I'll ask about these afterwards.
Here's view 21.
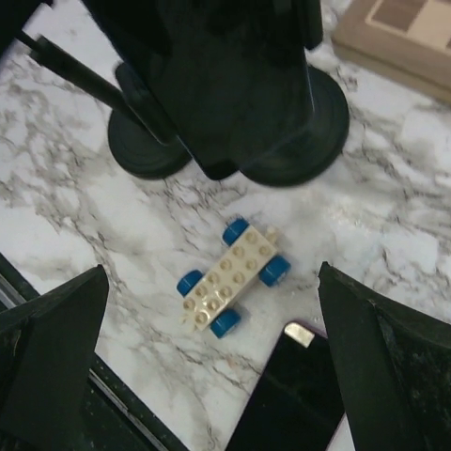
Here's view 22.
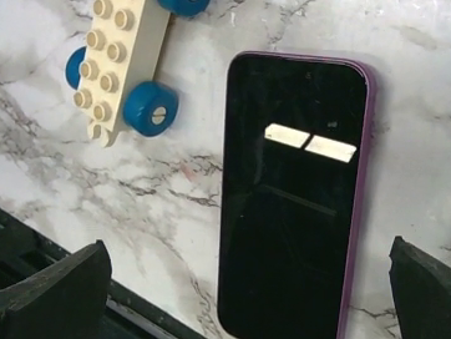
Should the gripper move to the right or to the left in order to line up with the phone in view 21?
right
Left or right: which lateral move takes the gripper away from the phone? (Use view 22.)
left
